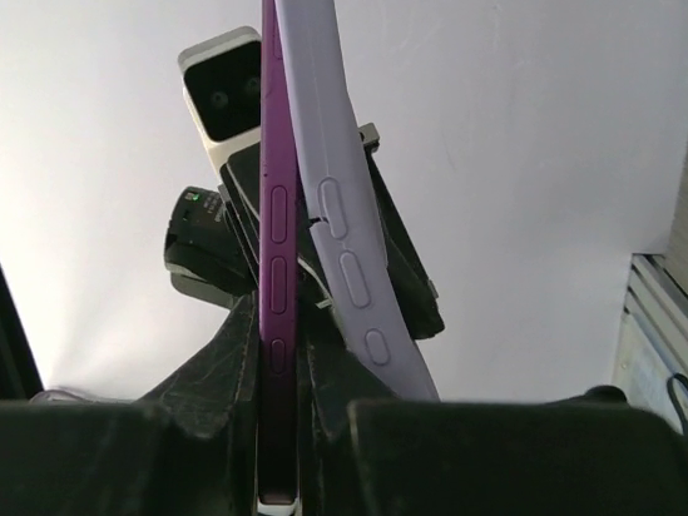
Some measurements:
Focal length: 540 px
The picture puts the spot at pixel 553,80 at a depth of 61.3 cm.
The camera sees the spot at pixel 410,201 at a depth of 69.0 cm.
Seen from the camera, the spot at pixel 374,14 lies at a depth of 60.7 cm.
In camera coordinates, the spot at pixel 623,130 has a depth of 62.5 cm.
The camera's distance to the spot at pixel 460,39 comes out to 60.7 cm.
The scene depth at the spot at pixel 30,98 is 69.4 cm.
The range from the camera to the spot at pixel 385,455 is 3.3 cm.
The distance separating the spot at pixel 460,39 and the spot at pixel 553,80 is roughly 11.1 cm.
